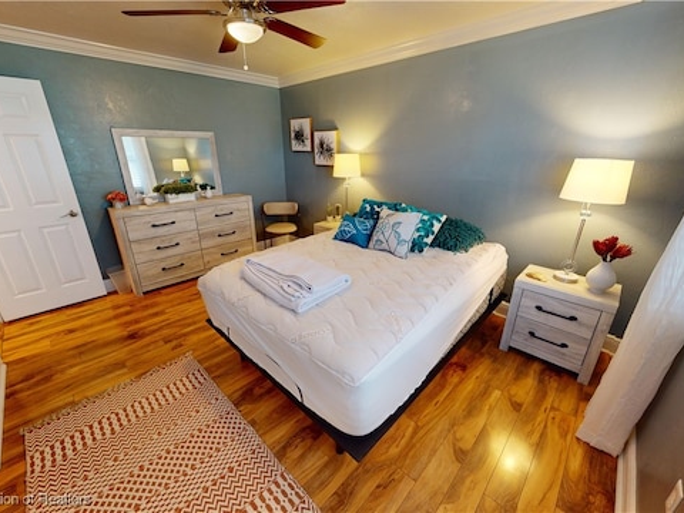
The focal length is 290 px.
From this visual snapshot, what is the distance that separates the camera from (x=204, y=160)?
3436 millimetres

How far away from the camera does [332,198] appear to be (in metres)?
3.75

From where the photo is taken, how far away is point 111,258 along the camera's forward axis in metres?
3.06

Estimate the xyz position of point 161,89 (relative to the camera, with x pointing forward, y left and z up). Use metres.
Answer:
(2.99, 1.87, 1.74)

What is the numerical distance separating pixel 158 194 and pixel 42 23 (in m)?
1.49

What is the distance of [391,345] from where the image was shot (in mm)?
1210

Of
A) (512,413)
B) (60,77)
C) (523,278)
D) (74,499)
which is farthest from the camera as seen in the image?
(60,77)

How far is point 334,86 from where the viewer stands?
10.7ft

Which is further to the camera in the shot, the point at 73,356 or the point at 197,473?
the point at 73,356

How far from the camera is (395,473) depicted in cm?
138

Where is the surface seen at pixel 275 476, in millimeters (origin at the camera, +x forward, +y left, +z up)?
(1349, 309, -1019)

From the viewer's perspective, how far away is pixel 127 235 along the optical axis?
2736 mm

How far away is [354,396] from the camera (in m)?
1.10

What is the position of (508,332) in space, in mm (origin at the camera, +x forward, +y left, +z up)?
(2130, -1184, -545)

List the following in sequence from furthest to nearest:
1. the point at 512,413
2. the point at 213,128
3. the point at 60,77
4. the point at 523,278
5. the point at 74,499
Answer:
the point at 213,128 > the point at 60,77 > the point at 523,278 > the point at 512,413 > the point at 74,499

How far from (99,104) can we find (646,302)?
13.5 ft

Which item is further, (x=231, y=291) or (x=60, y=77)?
(x=60, y=77)

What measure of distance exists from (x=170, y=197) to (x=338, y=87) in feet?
7.17

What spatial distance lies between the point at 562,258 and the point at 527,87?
128cm

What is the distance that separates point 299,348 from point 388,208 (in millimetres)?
1570

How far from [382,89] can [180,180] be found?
7.89 ft

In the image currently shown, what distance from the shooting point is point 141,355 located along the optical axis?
211 cm

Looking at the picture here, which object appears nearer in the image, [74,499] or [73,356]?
[74,499]
